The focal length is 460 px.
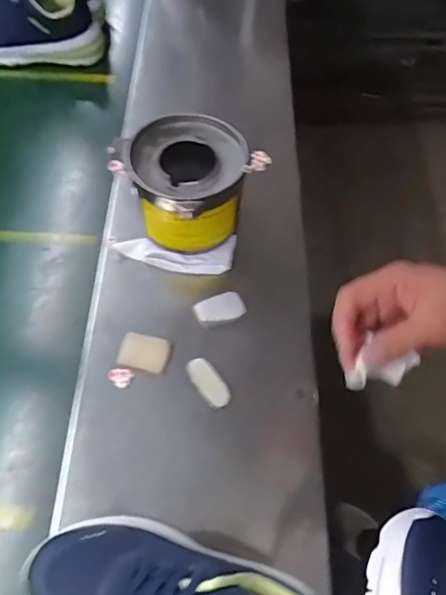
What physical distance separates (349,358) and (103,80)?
733mm

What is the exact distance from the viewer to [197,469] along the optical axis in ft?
1.60

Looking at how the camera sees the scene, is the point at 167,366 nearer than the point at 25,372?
Yes

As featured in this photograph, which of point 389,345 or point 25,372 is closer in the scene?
point 389,345

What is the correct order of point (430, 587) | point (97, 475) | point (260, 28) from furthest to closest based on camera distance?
point (260, 28) → point (97, 475) → point (430, 587)

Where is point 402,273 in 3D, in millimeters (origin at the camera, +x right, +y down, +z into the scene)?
(125, -17, 324)

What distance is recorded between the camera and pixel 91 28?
2.613 ft

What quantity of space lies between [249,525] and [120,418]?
0.17m

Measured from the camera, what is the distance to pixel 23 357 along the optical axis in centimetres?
71.0

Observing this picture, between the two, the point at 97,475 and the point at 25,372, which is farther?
the point at 25,372

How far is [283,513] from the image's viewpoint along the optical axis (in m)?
0.47

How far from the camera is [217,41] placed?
1.10 metres

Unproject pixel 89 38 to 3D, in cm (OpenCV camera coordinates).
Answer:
(-23.1, -44.7, 80.1)

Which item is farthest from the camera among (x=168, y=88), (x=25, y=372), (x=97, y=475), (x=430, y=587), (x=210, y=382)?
(x=168, y=88)

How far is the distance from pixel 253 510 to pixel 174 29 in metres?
1.04

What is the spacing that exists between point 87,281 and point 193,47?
73.0 cm

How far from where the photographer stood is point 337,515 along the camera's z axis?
3.615 ft

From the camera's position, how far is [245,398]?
526 mm

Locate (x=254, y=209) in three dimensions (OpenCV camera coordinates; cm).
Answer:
(4.3, -12.1, 63.8)

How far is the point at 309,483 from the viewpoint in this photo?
480 mm

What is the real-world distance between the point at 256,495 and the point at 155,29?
104.0cm

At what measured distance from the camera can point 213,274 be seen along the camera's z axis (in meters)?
0.59

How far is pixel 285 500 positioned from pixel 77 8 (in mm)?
801
